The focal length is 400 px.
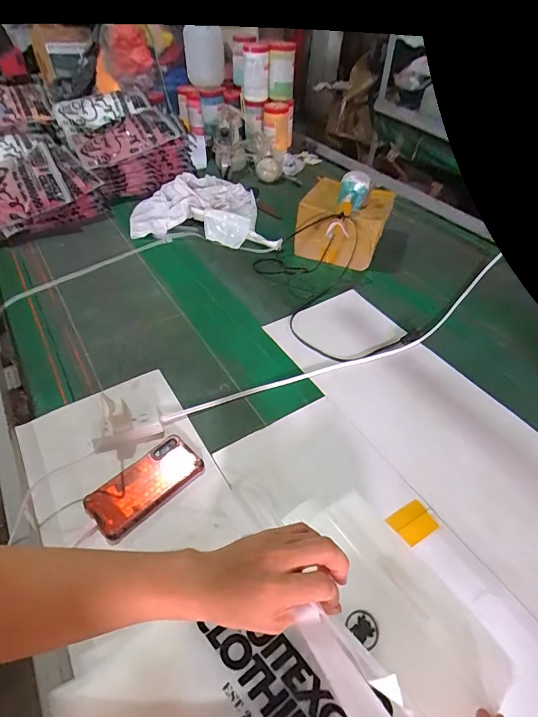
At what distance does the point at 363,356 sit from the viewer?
0.801 m

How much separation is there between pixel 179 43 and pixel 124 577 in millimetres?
2120

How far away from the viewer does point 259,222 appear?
1.224 meters

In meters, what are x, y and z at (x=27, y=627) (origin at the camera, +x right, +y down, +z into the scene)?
(-0.191, 0.213, 0.318)

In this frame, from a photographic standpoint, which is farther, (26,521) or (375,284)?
(375,284)

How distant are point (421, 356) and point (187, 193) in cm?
84.2

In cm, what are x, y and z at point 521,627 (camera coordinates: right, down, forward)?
(29.9, 31.9, 47.6)

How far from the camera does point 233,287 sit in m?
0.948

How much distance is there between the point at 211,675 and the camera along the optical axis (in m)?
0.433

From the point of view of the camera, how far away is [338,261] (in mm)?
1025

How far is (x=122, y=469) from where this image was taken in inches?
24.36

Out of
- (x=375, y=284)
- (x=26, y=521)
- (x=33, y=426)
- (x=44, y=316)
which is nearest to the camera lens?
(x=26, y=521)

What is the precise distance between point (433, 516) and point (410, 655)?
7.70 inches

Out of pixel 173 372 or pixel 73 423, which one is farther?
pixel 173 372

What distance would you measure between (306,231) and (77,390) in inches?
25.87

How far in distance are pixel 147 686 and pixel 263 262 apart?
2.845 ft

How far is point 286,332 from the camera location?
2.793ft

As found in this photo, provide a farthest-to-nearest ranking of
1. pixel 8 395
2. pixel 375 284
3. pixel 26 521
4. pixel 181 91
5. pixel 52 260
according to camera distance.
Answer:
pixel 181 91 > pixel 52 260 > pixel 375 284 > pixel 8 395 > pixel 26 521

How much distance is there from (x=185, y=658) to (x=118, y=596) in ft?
0.551

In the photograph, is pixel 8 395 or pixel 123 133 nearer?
pixel 8 395

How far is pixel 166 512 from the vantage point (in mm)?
576

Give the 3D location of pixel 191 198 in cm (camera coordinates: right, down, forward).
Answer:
(-23.2, -48.1, 120.8)

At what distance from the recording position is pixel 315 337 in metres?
0.843
